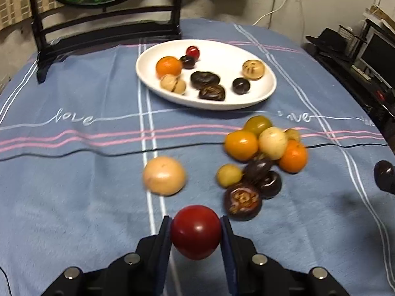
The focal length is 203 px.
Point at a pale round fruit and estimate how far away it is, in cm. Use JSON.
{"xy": [163, 176], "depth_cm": 20.4}
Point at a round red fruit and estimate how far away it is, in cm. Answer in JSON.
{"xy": [195, 236], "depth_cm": 10.4}
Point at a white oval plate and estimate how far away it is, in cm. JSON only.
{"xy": [267, 92], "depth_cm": 31.1}
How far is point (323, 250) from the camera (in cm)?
18.8
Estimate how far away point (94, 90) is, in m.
0.305
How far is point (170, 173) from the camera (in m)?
0.206
